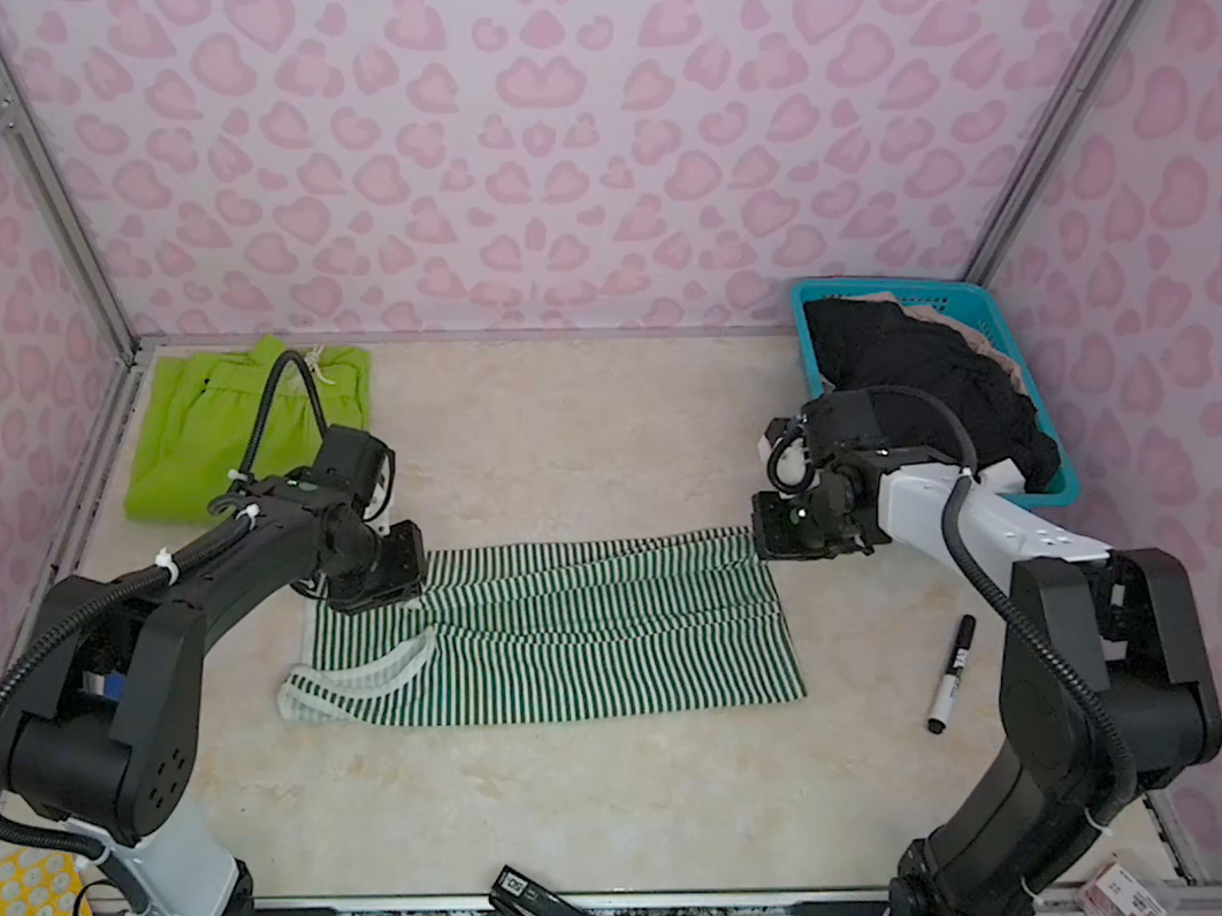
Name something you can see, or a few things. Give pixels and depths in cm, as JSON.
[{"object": "teal plastic laundry basket", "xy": [975, 310], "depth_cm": 113.2}, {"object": "small white red box", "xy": [1115, 905], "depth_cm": 75.3}, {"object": "black garment in basket", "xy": [998, 427], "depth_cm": 99.3}, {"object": "pink garment in basket", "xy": [924, 311], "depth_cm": 114.7}]
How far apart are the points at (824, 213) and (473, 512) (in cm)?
59.5
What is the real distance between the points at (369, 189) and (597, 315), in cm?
37.1
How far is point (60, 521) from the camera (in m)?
1.097
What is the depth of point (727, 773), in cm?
85.3
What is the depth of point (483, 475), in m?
1.080
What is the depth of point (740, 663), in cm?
91.5
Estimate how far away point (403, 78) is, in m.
0.979
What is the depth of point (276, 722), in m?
0.871
